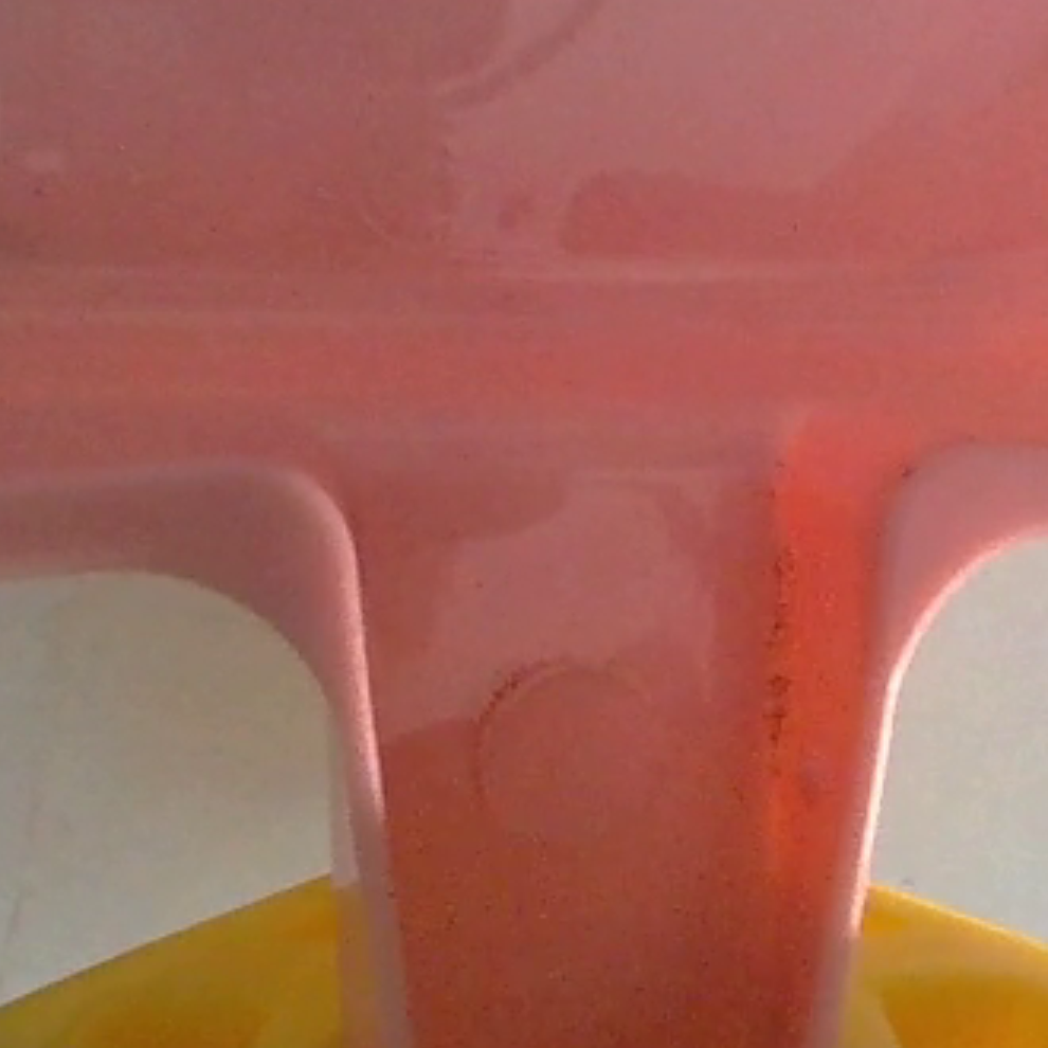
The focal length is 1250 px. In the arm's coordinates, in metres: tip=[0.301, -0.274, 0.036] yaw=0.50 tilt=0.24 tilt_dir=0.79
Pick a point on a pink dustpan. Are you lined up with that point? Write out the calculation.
Pink dustpan: at (554, 192)
Spot straight below the gripper: (537, 796)
Offset right in the image ≈ 0.001 m
Offset up in the image ≈ 0.053 m
Image right, in the arm's axes = (cos(yaw), sin(yaw)) = (cos(0.50), sin(0.50)) = (0.878, 0.479)
Image up, in the arm's axes = (-sin(yaw), cos(yaw)) = (-0.479, 0.878)
Move = offset right × image right + offset up × image up = 0.001 × (0.878, 0.479) + 0.053 × (-0.479, 0.878) = (-0.025, 0.047) m
Target = tip + move = (0.301, -0.274) + (-0.025, 0.047) = (0.276, -0.227) m
Distance to move = √((-0.025)² + 0.047²) = 0.053 m
Lined up (within 0.02 m)? 0.053 ≥ 0.02, so no
